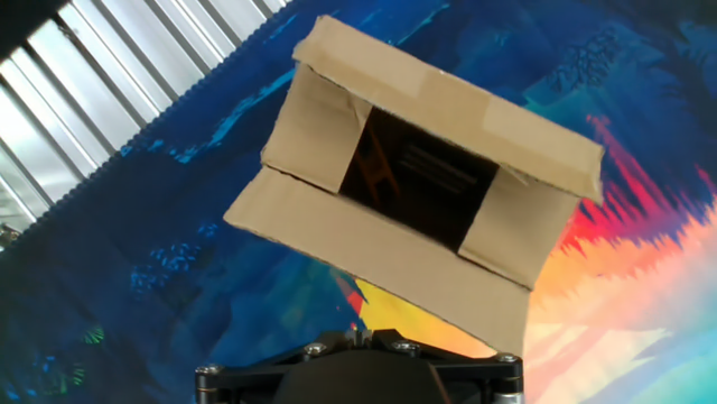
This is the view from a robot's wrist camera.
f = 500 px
Q: distance between pixel (532, 27) and pixel (436, 320) (inches)? Digits only. 11
depth from camera for pixel (70, 301)
Give it in inches. Digits only. 19
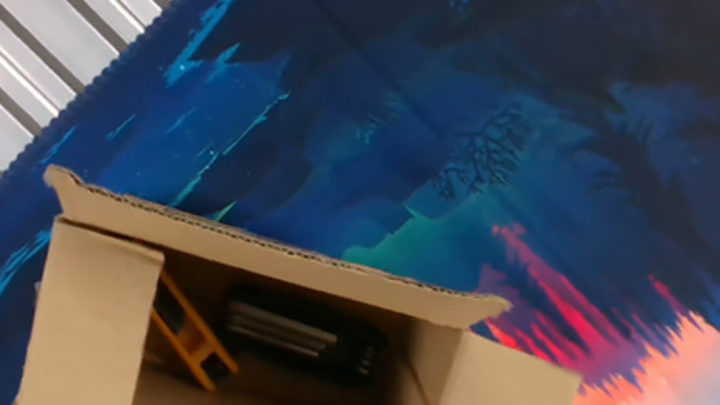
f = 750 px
Q: distance between pixel (277, 10) and pixel (320, 339) (inches)? Digits only. 9
depth from camera for pixel (612, 32)
Give it in inches. Digits only. 21
